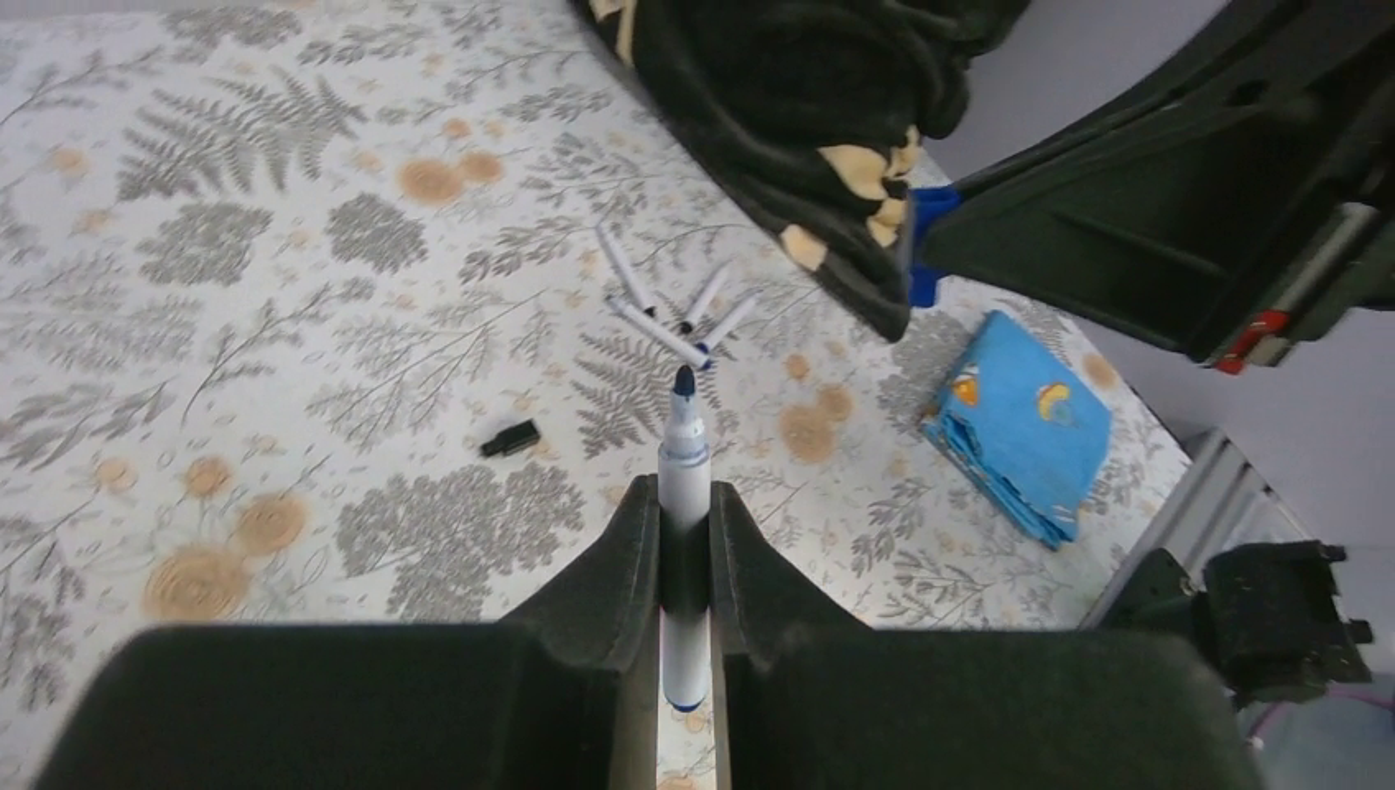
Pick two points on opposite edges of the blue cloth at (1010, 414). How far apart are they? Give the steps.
Physical span ≈ 15.2 cm
Endpoints: (958, 363), (1088, 491)
Apparent span = sqrt((1088 - 958)^2 + (491 - 363)^2) = 182 px
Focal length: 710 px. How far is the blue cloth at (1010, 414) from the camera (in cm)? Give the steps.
Distance from the camera = focal length * physical span / apparent span = 710 * 15.2 / 182 = 59.3 cm
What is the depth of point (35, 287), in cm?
35.7
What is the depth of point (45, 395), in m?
0.337
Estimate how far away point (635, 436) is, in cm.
45.4
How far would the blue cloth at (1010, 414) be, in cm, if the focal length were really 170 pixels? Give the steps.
Distance from the camera = focal length * physical span / apparent span = 170 * 15.2 / 182 = 14.2 cm
